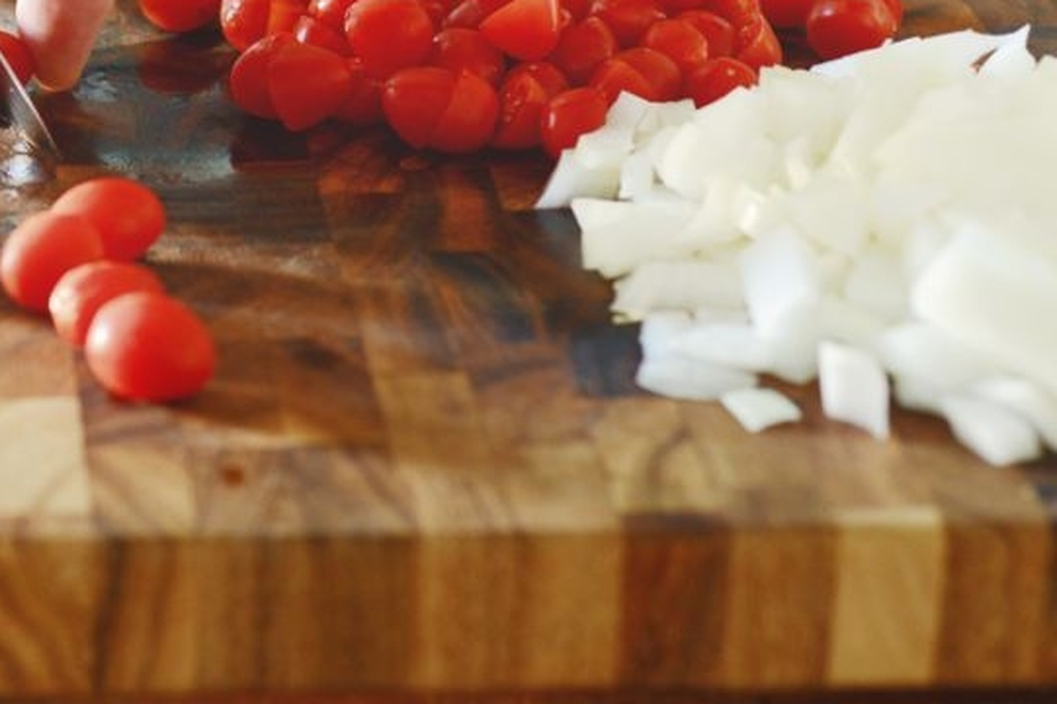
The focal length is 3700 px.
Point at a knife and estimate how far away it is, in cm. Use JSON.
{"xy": [0, 63], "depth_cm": 95.5}
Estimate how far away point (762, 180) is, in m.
0.87
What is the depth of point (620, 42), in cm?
97.6
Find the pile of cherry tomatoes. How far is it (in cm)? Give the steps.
Location: (507, 28)
Edge pixels: (161, 28), (899, 16)
Span in the image = √((899 - 161)² + (28 - 16)²) = 738 px
Real span ≈ 19.5 cm
Depth = focal length × real span / span in the image = 3700 × 19.5 / 738 = 97.8 cm
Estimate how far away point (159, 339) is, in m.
0.81
